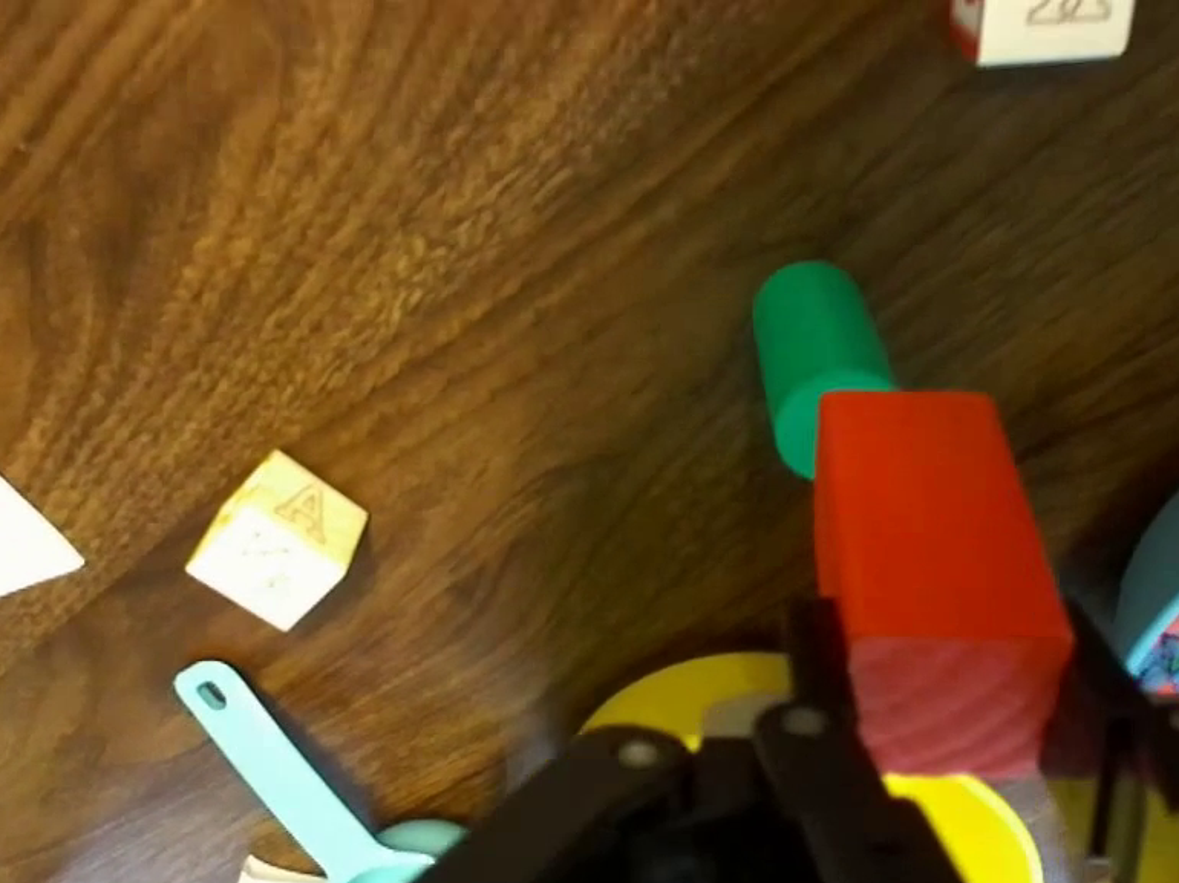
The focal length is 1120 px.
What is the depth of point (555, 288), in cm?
28.3
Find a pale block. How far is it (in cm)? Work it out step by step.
Position in the image: (277, 545)
Edges: (242, 606), (321, 480)
Span in pixels = sqrt((321 - 242)^2 + (606 - 480)^2) = 149 px
Physical span: about 3.9 cm
Depth = focal length * physical span / span in pixels = 1120 * 3.9 / 149 = 29.3 cm
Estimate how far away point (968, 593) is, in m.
0.149
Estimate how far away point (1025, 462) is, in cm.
32.4
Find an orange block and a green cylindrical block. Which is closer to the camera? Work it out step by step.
Orange block: pixel (937, 579), depth: about 15.1 cm
Green cylindrical block: pixel (821, 354), depth: about 24.2 cm
Comparison: 15.1 < 24.2
Closer to the camera: orange block
